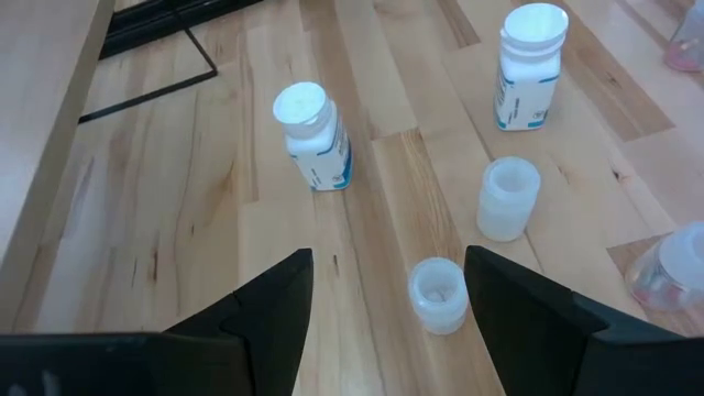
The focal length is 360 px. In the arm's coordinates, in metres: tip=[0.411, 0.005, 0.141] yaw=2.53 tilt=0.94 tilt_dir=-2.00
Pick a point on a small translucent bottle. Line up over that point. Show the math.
Small translucent bottle: pixel (512, 176)
Spot straight below the gripper: (426, 350)
Error right in the image ~ 0.063 m
Error up in the image ~ 0.082 m
Image right, in the arm's axes = (cos(yaw), sin(yaw)) = (cos(2.53), sin(2.53)) = (-0.819, 0.574)
Image up, in the arm's axes = (-sin(yaw), cos(yaw)) = (-0.574, -0.819)
Move = error right * image right + error up * image up = 0.063 * (-0.819, 0.574) + 0.082 * (-0.574, -0.819) = (-0.099, -0.031) m
New position = tip + move = (0.411, 0.005) + (-0.099, -0.031) = (0.312, -0.026) m
Distance to move = sqrt((-0.099)**2 + (-0.031)**2) = 0.104 m
Lined up before the move (within 0.02 m)? 0.104 >= 0.02, so no
